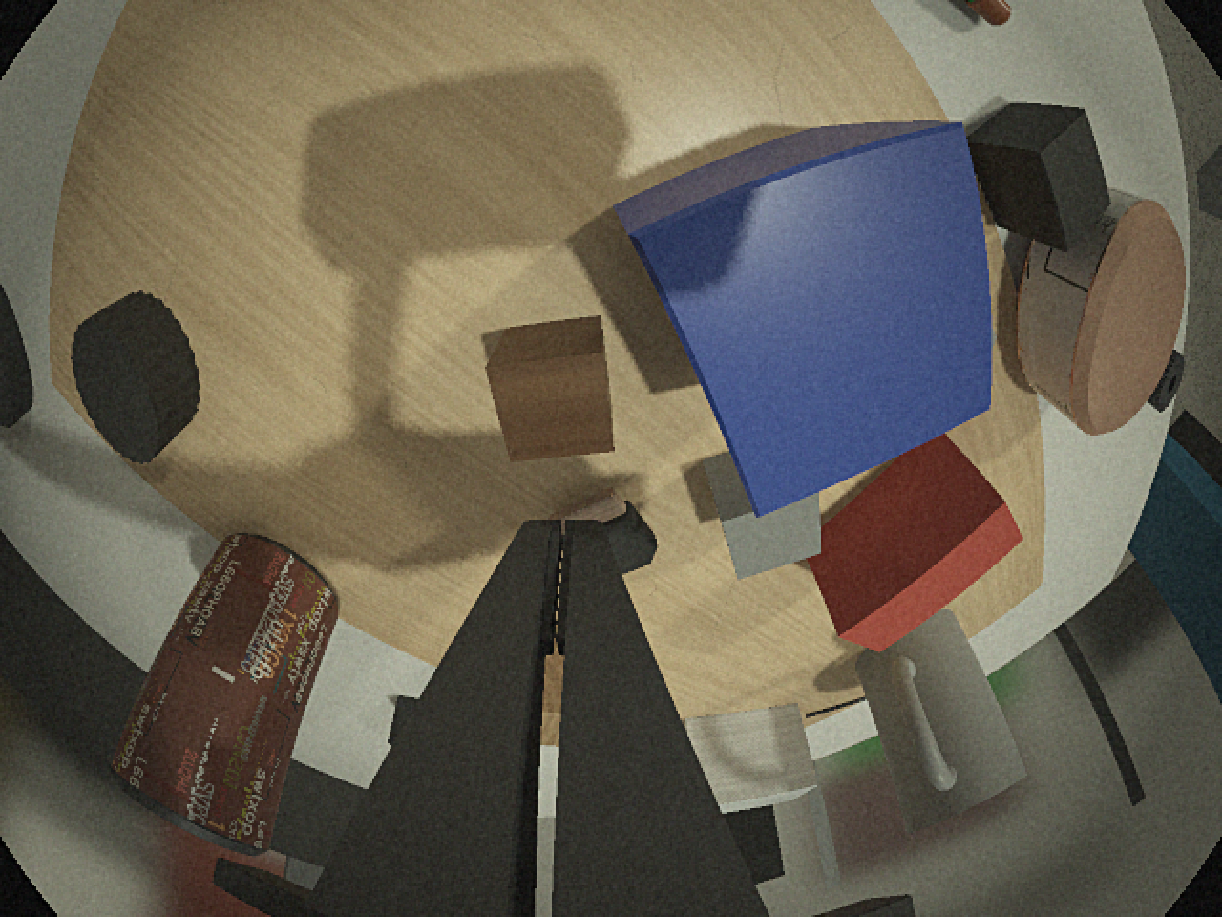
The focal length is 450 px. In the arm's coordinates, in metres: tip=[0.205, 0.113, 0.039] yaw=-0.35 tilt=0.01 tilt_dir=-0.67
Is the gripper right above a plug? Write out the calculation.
Plug: at (619, 528)
Where the gripper would land: (567, 470)
Gap right in the picture ≈ 0.014 m
Gap up in the picture ≈ -0.016 m
Picture right, in the arm's axes = (cos(yaw), sin(yaw)) = (cos(-0.35), sin(-0.35)) = (0.939, -0.343)
Picture up, in the arm's axes = (-sin(yaw), cos(yaw)) = (0.343, 0.939)
Move = gap right * picture right + gap up * picture up = 0.014 * (0.939, -0.343) + (-0.016) * (0.343, 0.939) = (0.008, -0.020) m
Goal = tip + move = (0.205, 0.113) + (0.008, -0.020) = (0.213, 0.093) m
Length of the move = sqrt(0.008^2 + (-0.020)^2) = 0.022 m
Lined up (within 0.02 m)? 0.022 >= 0.02, so no
